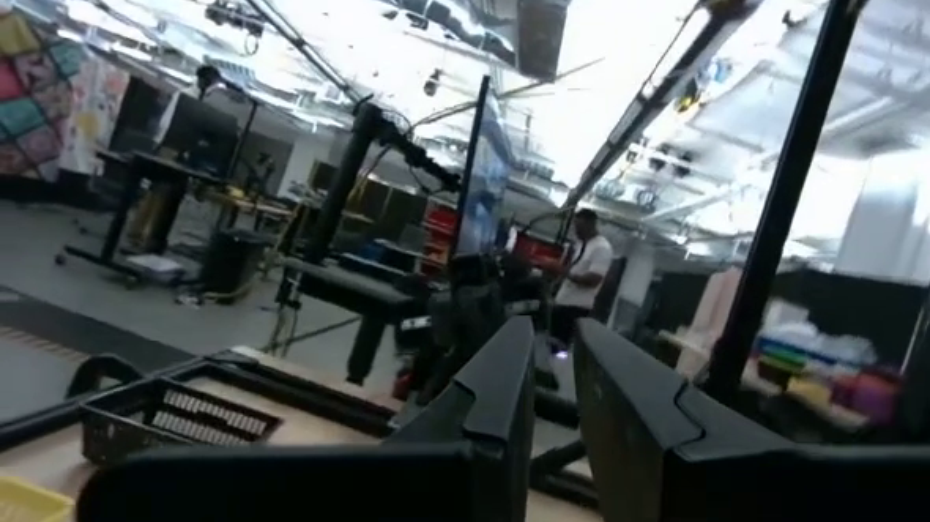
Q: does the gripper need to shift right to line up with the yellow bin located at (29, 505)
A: no
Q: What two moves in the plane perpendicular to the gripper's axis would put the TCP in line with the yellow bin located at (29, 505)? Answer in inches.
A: left by 12.8 in and down by 8.5 in
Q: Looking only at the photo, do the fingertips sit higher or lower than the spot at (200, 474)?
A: higher
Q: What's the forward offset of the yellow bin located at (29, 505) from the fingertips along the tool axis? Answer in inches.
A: about 6.3 in
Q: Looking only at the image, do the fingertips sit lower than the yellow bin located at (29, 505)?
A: no
